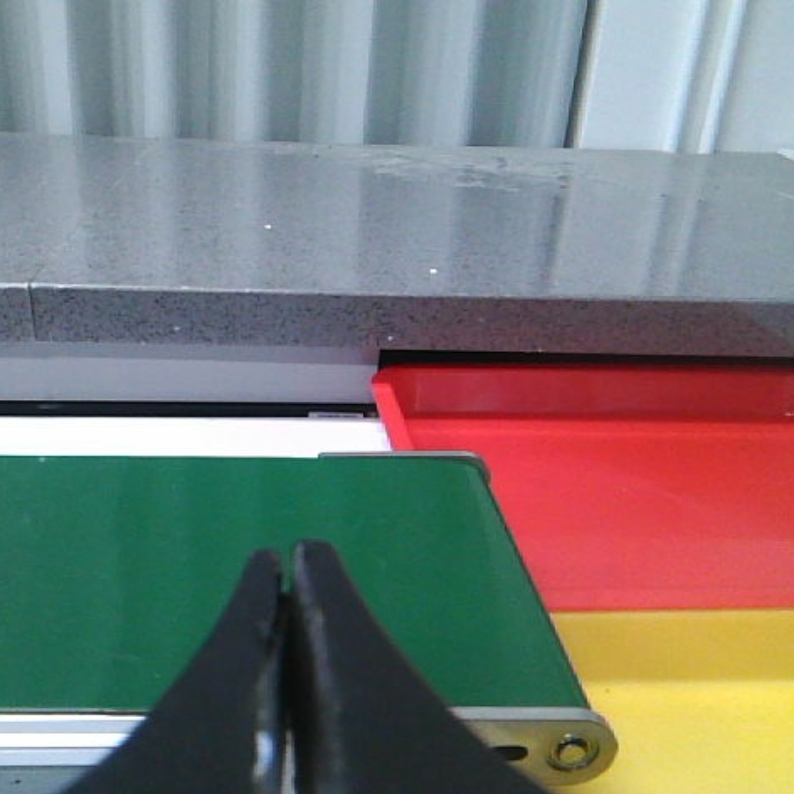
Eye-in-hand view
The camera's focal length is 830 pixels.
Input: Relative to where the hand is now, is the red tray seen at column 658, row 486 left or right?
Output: Right.
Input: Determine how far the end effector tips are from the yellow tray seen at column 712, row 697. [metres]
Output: About 0.300 metres.
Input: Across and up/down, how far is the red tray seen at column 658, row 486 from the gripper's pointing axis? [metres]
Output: Right: 0.213 metres / down: 0.157 metres.
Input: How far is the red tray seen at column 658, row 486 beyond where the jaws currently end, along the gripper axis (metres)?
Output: About 0.340 metres.
